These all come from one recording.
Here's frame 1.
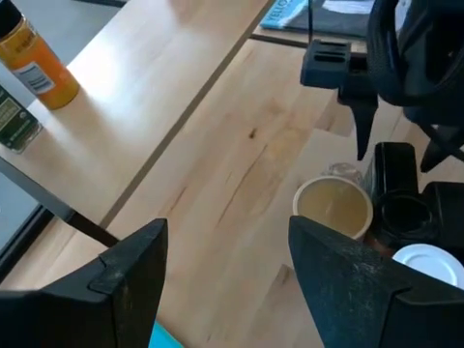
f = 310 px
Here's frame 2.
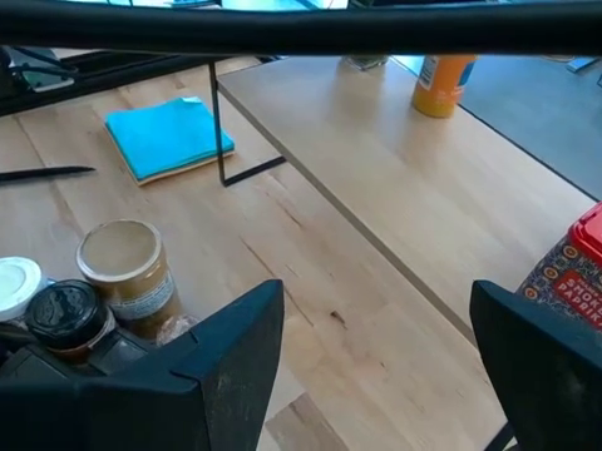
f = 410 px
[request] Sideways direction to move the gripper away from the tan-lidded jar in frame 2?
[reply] Right.
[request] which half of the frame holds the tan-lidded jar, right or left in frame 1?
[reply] Right.
